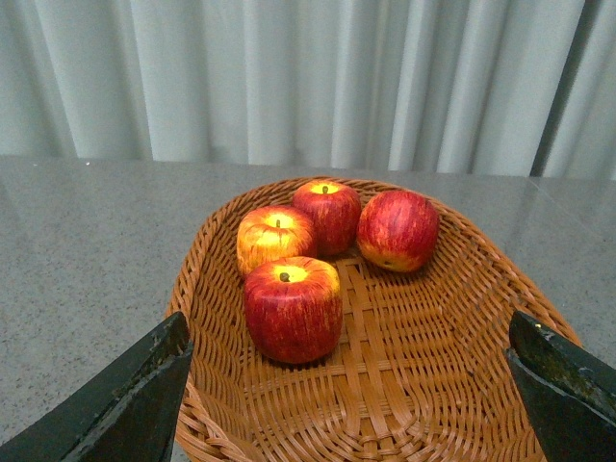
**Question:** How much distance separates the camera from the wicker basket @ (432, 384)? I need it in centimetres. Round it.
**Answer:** about 25 cm

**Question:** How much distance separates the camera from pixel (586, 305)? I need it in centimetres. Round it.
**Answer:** about 35 cm

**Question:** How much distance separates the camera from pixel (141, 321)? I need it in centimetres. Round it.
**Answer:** about 32 cm

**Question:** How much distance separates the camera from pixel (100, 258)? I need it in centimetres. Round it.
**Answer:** about 39 cm

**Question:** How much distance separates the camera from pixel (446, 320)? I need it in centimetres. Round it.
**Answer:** about 31 cm

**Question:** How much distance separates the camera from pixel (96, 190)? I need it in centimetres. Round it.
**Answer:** about 54 cm

